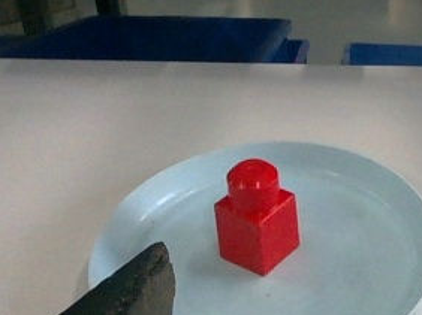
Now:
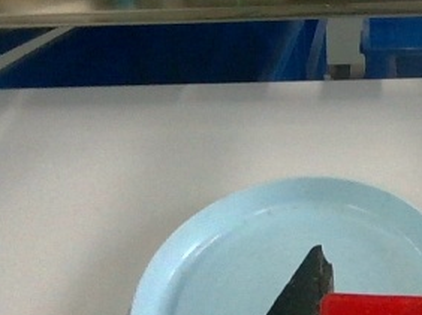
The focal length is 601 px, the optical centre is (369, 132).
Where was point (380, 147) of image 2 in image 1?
[360, 120]
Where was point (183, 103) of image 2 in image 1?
[165, 78]
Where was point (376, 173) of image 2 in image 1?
[355, 141]
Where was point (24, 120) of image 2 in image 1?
[2, 86]
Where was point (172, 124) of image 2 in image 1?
[153, 95]
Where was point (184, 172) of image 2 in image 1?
[163, 134]
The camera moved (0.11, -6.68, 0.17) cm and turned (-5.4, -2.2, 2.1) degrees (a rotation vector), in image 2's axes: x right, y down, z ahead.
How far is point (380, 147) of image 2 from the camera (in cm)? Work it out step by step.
In image 1: (360, 120)
Lens distortion: small
Without the rotation = (360, 120) rotated by (5.4, 2.2, -2.1) degrees = (382, 63)
Parallax in y = 63 − 147 = -84 px
Pixels from centre = 63 − 132 = -69 px
Depth = (focal length × move down − pixels from centre × move ahead) / parallax = (601 × (-6.68) − (-69) × 0.17) / (-84) = (-4014.68 − (-11.73)) / (-84) = -4002.95 / (-84) = 47.7 cm
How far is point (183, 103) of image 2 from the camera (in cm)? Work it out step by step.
In image 1: (165, 78)
Lens distortion: small
Without the rotation = (165, 78) rotated by (5.4, 2.2, -2.1) degrees = (185, 28)
Parallax in y = 28 − 103 = -75 px
Pixels from centre = 28 − 132 = -104 px
Depth = (focal length × move down − pixels from centre × move ahead) / parallax = (601 × (-6.68) − (-104) × 0.17) / (-75) = (-4014.68 − (-17.68)) / (-75) = -3997 / (-75) = 53.3 cm
